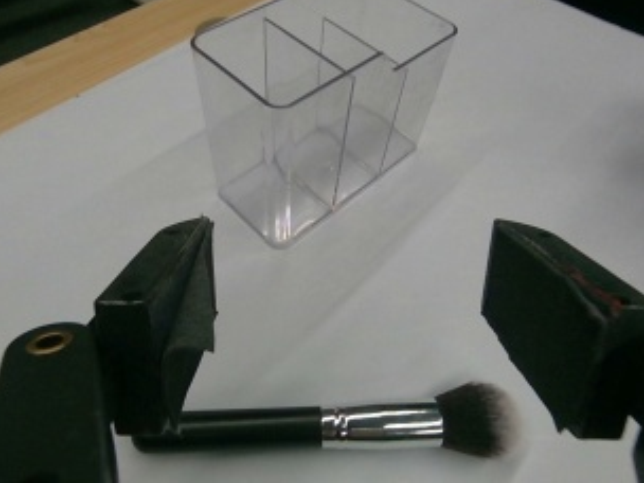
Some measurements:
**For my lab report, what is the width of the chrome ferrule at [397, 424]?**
roughly 0.6 inches

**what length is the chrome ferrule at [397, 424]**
roughly 2.0 inches

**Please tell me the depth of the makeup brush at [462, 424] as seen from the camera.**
roughly 7.5 inches

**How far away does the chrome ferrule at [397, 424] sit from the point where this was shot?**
roughly 7.5 inches

